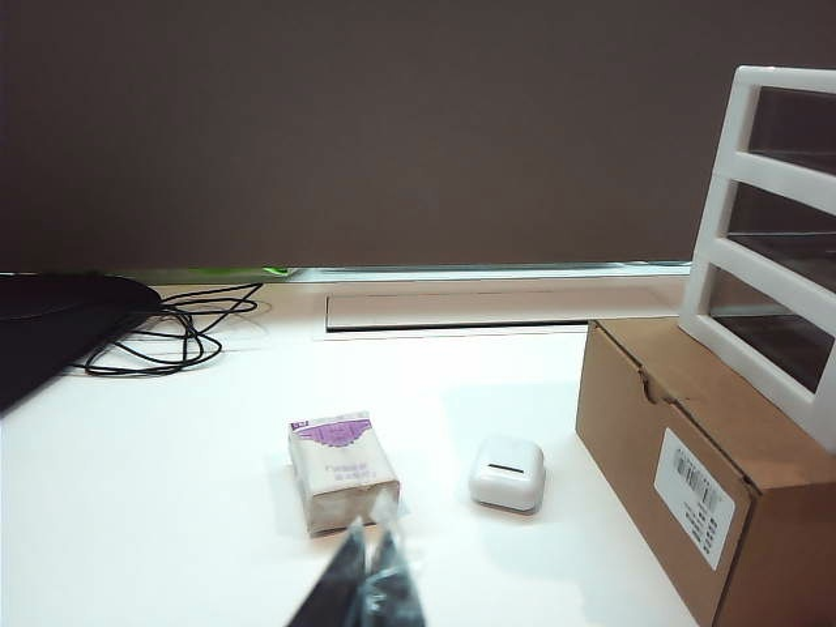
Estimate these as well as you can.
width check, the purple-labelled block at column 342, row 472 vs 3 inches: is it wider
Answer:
No.
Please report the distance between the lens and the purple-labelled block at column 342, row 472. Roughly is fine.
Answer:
~13 inches.
